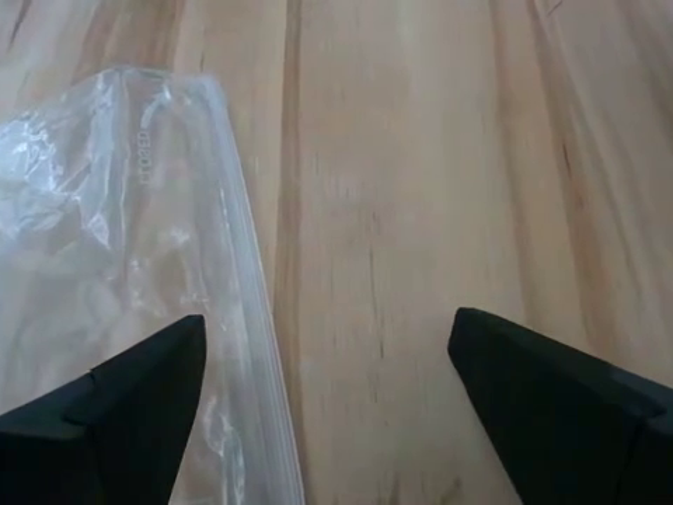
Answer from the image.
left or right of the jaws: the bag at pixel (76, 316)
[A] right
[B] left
[B] left
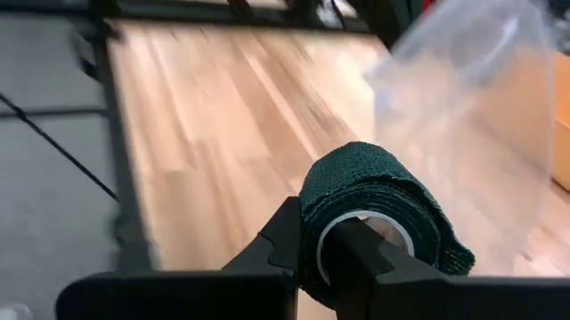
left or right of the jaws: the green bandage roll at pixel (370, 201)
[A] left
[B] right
[B] right
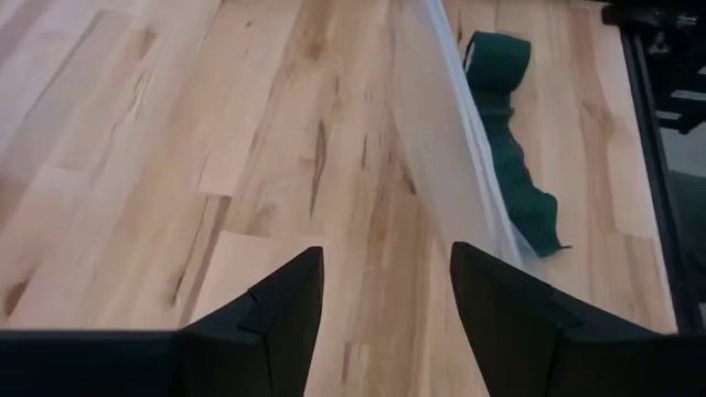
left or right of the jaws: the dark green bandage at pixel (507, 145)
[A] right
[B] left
[A] right
